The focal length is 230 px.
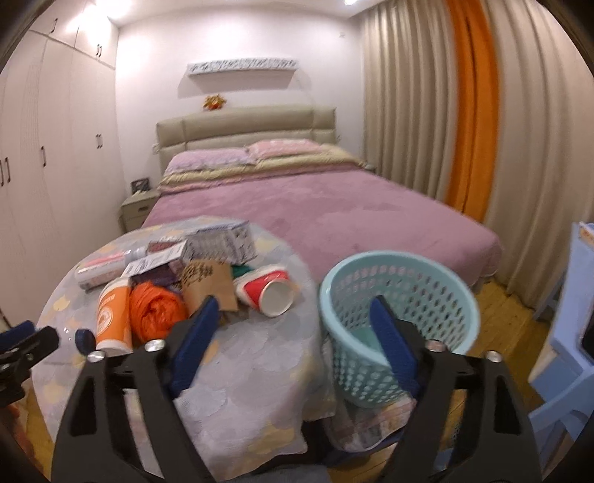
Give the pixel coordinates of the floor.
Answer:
[512,327]

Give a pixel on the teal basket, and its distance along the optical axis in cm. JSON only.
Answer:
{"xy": [433, 302], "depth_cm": 38.6}

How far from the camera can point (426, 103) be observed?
146.6 centimetres

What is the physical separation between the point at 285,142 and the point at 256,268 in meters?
1.713

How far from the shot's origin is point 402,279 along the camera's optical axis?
431 mm

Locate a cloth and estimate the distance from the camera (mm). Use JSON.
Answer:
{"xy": [241, 427], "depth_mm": 159}

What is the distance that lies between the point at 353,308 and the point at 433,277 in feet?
0.580

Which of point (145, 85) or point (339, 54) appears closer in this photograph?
point (145, 85)

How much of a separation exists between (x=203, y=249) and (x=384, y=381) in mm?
342

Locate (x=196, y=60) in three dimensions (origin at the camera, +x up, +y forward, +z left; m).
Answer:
(1.806, 1.576, 0.996)

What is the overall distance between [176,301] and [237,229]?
126 millimetres

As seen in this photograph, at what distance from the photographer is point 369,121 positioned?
230.3cm

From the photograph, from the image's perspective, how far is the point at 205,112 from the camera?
181.5 centimetres

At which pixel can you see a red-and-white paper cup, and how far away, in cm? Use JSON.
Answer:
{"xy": [267, 292], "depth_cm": 27.0}

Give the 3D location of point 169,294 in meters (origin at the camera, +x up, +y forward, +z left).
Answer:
(-0.063, 0.240, 0.154)

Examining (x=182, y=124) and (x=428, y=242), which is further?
(x=182, y=124)

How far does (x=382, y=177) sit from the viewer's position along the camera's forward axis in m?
2.328

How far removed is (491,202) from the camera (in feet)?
3.882

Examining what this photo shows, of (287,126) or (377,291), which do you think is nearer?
(377,291)

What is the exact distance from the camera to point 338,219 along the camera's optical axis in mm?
977

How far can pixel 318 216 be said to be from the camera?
3.313 ft
